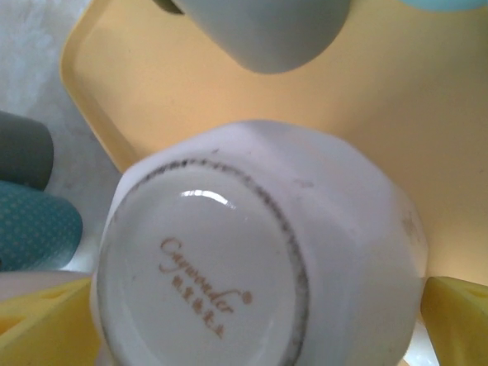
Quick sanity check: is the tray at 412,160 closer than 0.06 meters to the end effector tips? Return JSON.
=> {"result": false}
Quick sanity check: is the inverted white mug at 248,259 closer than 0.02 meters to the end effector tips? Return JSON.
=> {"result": false}
